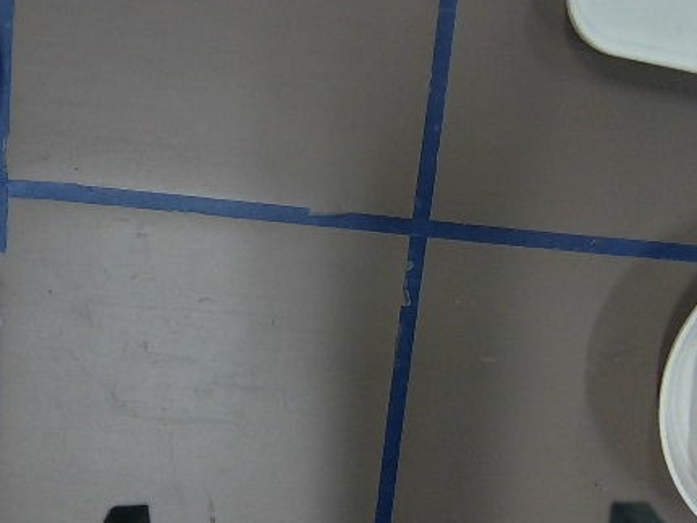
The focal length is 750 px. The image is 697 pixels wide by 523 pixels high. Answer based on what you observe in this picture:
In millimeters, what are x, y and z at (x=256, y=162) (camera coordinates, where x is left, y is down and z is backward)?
(52, -56, -420)

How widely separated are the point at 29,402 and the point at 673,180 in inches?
15.53

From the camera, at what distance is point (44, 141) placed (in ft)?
1.35

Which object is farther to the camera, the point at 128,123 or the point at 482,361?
the point at 482,361

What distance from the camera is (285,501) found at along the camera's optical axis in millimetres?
454

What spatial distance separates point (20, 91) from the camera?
0.41 meters

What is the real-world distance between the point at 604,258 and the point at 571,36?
12.7 cm

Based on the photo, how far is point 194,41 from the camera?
40.7 centimetres

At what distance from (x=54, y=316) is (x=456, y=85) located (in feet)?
0.87

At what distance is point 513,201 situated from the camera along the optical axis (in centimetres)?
43.2

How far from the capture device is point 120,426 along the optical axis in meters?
0.44

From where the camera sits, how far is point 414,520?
46.1 centimetres

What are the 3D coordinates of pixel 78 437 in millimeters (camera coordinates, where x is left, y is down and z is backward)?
(161, 105, -440)

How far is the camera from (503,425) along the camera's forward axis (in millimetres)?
454

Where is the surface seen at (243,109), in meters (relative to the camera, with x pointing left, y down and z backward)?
(0.059, -0.085, -0.415)

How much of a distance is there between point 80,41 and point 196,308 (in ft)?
0.53

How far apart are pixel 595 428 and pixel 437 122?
0.21 m

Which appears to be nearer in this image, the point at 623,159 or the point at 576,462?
the point at 623,159

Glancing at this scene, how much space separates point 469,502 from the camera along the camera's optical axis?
46.1cm

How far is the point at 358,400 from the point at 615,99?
0.23m

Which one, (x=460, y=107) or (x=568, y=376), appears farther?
(x=568, y=376)
